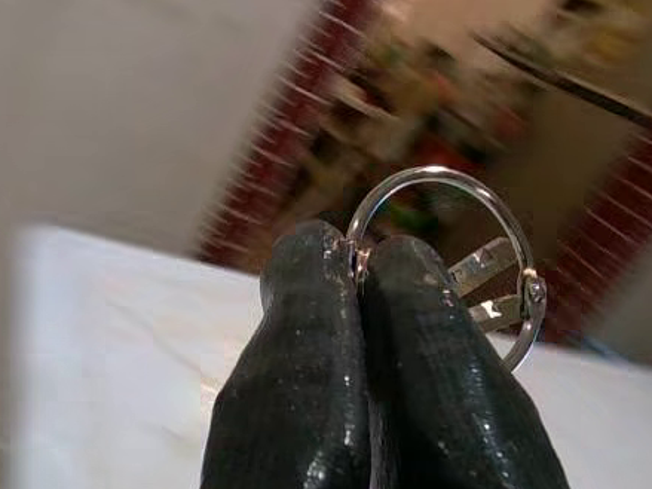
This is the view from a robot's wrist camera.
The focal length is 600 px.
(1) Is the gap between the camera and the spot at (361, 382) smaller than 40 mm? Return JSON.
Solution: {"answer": false}
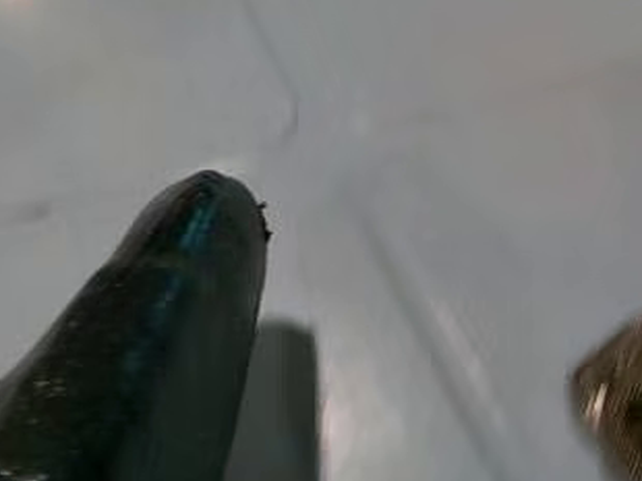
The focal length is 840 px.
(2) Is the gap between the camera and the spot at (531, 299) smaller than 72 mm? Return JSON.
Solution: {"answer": false}
